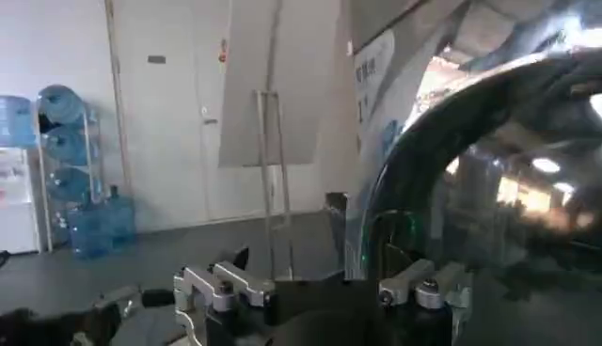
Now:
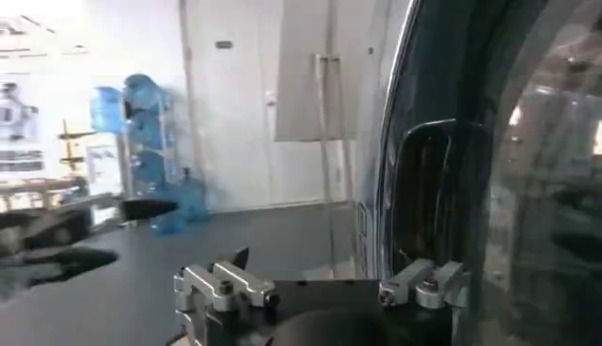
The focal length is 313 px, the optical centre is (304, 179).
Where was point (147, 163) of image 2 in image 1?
[68, 181]
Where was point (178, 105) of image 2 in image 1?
[105, 120]
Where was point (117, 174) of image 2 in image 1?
[27, 193]
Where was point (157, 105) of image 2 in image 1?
[80, 120]
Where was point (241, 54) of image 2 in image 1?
[175, 70]
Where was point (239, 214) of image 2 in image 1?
[172, 232]
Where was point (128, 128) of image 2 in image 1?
[44, 143]
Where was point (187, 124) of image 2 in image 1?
[116, 140]
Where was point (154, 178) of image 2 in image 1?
[77, 197]
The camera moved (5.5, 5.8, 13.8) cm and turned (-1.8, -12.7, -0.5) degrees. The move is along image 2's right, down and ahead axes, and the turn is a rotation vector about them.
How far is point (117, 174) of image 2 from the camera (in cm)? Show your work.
Same point in image 1: (27, 193)
Lens distortion: small
Without the rotation = (27, 193) rotated by (1.8, 12.7, 0.5) degrees = (132, 180)
Disparity in x = 132 - 117 = 15 px
Pixels from centre = 132 - 304 = -172 px
Depth = (focal length * move right - pixels from centre * move ahead) / disparity = (313 * 5.5 - (-172) * 13.8) / 15 = (1721.5 - (-2373.6)) / 15 = 4095.1 / 15 = 273.0 cm
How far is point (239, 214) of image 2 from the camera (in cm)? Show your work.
Same point in image 1: (172, 232)
Lens distortion: small
Without the rotation = (172, 232) rotated by (1.8, 12.7, 0.5) degrees = (248, 218)
Disparity in x = 248 - 239 = 9 px, too small to triangulate
Estimated depth ≈ 305.2 cm
